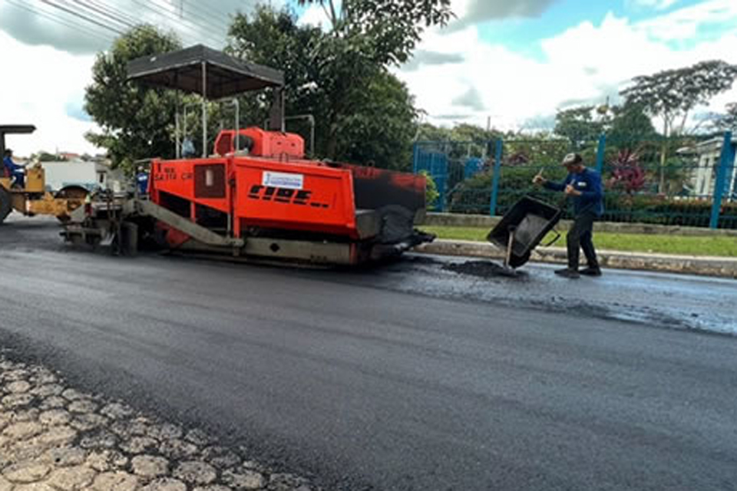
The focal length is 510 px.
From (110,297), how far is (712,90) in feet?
147

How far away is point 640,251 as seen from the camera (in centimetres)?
820

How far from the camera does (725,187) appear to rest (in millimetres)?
10875

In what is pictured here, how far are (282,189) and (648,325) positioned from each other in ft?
13.9

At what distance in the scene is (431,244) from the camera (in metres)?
8.88

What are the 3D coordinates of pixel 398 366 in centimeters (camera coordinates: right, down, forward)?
(20, 80, 334)

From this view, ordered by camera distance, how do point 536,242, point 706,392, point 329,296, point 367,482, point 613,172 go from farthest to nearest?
1. point 613,172
2. point 536,242
3. point 329,296
4. point 706,392
5. point 367,482

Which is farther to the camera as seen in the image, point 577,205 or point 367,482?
point 577,205

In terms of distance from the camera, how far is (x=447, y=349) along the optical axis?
3689 mm

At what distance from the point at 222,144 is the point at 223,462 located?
611 centimetres

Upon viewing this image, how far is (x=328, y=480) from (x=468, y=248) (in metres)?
6.86

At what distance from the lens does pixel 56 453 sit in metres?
2.25

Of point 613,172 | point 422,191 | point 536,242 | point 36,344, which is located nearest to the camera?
point 36,344

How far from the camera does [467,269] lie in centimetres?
672

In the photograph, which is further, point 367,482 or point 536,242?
point 536,242

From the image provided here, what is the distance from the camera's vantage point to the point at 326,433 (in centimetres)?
247

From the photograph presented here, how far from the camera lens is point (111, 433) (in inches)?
96.0

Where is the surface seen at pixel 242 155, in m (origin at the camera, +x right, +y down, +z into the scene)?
(-1.72, -1.23, 6.92)

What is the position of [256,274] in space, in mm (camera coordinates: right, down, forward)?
(-1390, 358, 6324)

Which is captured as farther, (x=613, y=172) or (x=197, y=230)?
(x=613, y=172)

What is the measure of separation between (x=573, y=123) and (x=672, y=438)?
48948mm

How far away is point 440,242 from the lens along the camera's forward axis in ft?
29.4

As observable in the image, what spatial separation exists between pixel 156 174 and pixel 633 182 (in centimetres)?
997
